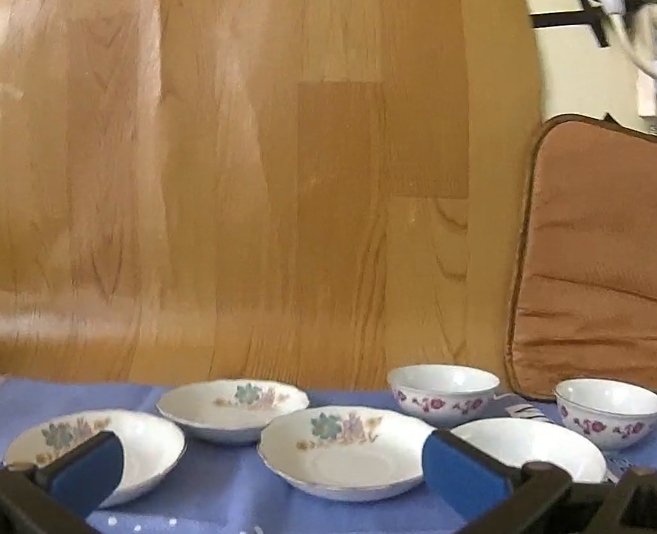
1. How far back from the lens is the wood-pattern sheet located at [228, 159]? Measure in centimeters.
47.7 cm
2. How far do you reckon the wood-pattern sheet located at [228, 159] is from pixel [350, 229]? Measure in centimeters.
14.4 cm
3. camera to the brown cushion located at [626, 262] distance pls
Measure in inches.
18.3 in
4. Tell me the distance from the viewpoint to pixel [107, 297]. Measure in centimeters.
49.2 cm
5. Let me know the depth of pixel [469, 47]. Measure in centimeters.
45.7 cm
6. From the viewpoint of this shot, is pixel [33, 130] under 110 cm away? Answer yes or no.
Yes
